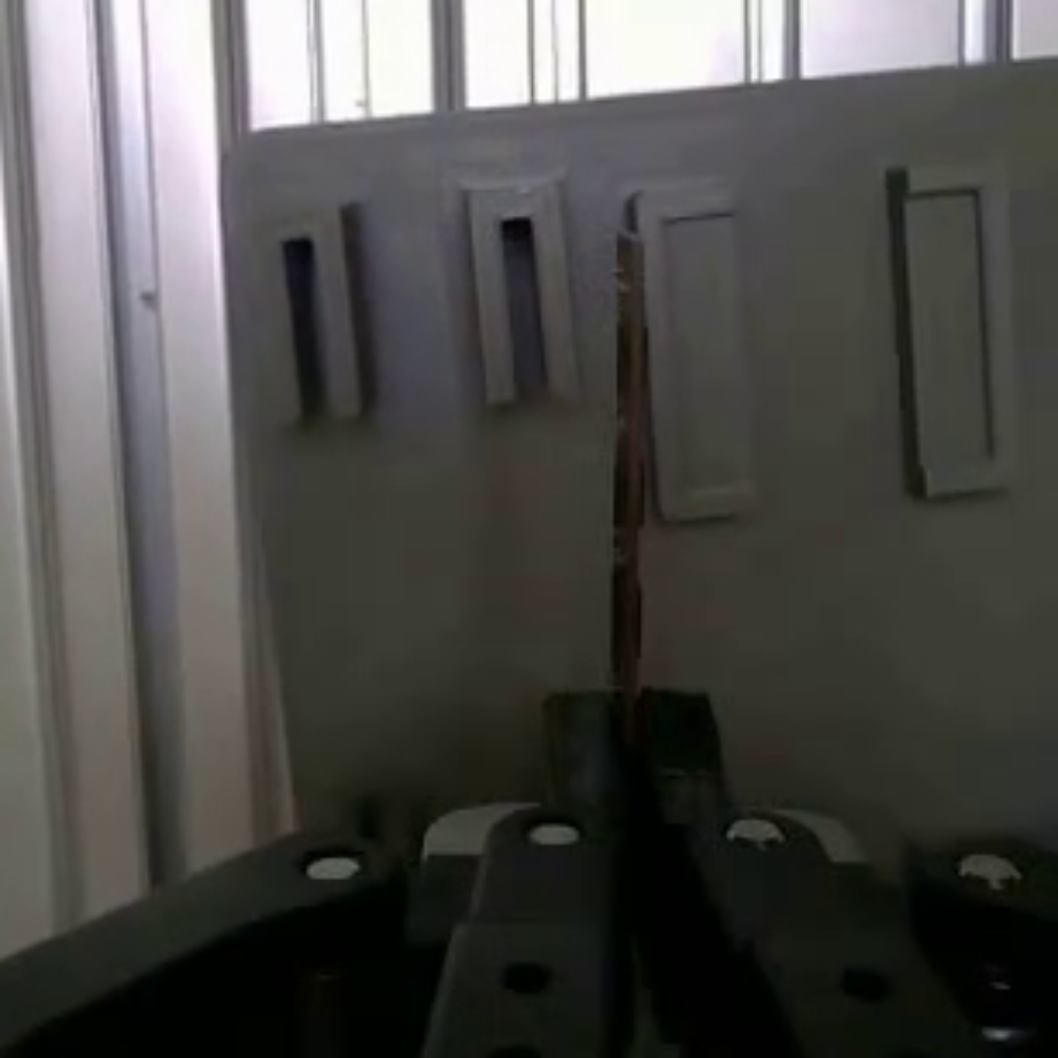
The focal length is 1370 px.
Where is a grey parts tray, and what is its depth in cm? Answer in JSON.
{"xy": [939, 473], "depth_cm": 24.2}
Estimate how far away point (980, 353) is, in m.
0.24
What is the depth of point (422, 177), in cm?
23.9
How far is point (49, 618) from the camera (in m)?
0.26
